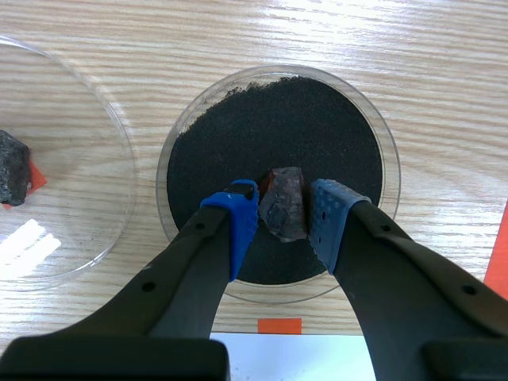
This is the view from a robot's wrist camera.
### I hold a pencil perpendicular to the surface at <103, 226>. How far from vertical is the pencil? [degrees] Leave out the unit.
0

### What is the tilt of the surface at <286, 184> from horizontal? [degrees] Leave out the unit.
45

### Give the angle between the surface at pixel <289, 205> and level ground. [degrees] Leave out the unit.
6

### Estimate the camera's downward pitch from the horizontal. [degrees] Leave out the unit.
77

